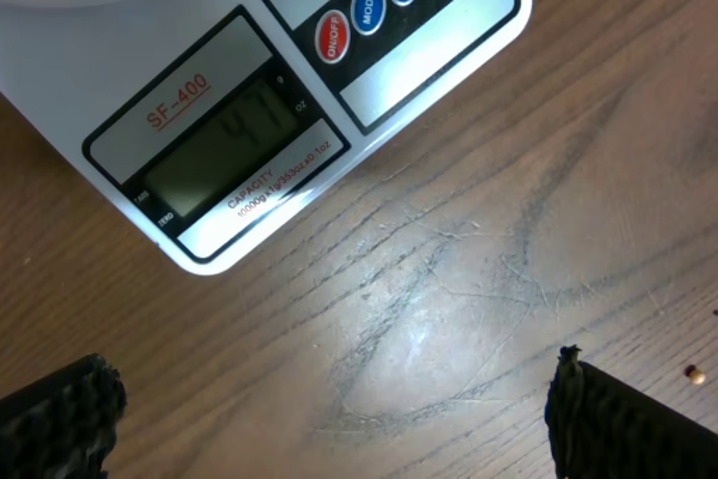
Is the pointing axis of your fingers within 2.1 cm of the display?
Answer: no
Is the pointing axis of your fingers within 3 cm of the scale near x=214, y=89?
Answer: no
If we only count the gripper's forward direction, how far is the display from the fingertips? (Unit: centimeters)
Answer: That'd be 7.5 cm.
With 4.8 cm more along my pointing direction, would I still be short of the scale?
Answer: yes
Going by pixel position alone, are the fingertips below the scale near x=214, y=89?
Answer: Yes.
